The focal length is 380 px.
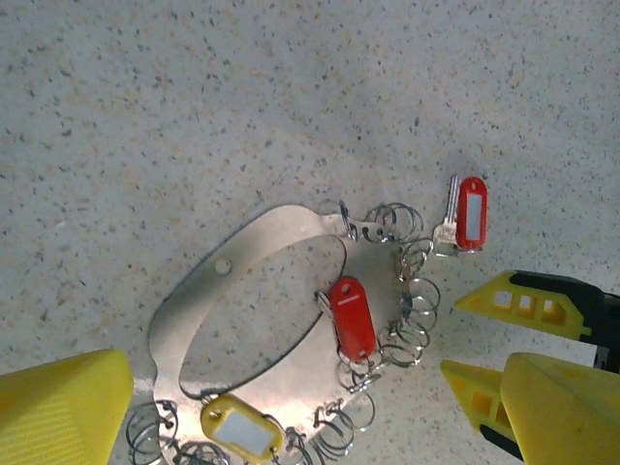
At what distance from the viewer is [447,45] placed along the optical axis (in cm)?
23.4

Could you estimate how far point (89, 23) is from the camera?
16.6 cm

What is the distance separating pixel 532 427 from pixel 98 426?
95 millimetres

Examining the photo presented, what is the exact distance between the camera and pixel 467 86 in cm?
24.2

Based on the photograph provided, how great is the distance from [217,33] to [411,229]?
153 mm

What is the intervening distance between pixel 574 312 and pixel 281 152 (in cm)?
16.0

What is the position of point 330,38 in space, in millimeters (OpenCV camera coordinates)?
(11, -106, 206)

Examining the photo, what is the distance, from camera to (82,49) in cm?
16.6

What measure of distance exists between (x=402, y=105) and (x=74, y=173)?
7.04 inches

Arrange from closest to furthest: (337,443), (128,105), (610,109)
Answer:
(128,105) < (337,443) < (610,109)

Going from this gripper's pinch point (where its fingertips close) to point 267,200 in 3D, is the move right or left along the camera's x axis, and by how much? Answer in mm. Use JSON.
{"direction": "left", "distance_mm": 24}

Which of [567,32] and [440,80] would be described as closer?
[440,80]

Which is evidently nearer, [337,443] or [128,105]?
[128,105]

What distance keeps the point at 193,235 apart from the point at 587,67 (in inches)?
12.15

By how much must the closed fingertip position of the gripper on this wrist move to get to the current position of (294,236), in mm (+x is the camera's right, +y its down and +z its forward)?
(-9, -32, 115)

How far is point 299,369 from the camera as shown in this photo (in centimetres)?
21.5

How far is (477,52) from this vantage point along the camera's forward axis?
242 mm

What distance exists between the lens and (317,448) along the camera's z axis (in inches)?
8.76

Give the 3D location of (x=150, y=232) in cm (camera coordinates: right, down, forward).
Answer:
(-7.7, 0.0, 18.1)

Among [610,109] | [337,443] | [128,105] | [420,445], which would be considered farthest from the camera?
[610,109]

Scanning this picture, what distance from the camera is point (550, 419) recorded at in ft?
0.248

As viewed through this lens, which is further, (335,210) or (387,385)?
(387,385)

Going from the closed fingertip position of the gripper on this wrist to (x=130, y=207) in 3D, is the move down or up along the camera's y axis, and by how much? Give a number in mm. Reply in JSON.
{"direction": "up", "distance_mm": 46}

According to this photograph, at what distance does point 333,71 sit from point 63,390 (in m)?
0.192

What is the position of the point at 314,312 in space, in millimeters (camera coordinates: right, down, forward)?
(3, 46, 215)

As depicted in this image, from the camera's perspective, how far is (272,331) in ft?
0.680

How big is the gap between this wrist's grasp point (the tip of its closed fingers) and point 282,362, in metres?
0.125
